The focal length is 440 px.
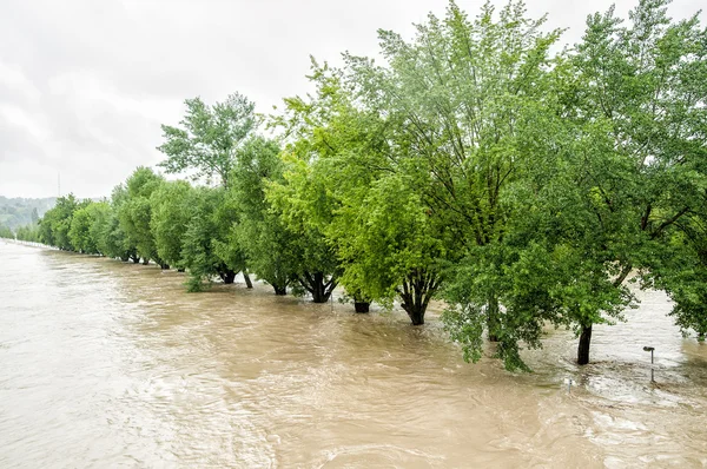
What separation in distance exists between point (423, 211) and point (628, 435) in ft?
26.8

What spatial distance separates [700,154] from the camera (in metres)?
10.8

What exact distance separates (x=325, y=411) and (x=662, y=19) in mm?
13861

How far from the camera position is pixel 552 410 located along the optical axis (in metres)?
10.6

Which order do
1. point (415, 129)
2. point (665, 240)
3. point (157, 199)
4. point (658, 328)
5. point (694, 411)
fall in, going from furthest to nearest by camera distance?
point (157, 199) > point (658, 328) > point (415, 129) > point (665, 240) > point (694, 411)

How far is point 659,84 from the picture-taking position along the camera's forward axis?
11969 millimetres

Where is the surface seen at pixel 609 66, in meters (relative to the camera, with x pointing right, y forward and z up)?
(6.99, 12.11, 4.58)

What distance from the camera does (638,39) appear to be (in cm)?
1273

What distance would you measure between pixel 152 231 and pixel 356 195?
3768cm

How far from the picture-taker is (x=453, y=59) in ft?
48.8

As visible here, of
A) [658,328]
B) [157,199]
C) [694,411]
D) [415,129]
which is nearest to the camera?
[694,411]

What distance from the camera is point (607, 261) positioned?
11594mm

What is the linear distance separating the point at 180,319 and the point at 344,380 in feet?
42.6

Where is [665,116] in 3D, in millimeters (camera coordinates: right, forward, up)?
(8019, 11430, 3047)

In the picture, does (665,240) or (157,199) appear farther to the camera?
(157,199)

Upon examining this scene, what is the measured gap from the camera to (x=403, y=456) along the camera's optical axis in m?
8.52

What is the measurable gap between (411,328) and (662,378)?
32.1ft

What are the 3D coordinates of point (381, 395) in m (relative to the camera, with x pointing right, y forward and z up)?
(0.74, 11.90, -4.31)

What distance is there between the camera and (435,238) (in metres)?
16.0

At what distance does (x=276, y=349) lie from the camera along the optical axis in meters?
16.8

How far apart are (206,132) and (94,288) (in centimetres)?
2212

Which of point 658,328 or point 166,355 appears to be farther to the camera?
point 658,328

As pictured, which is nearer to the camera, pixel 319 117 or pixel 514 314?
pixel 514 314
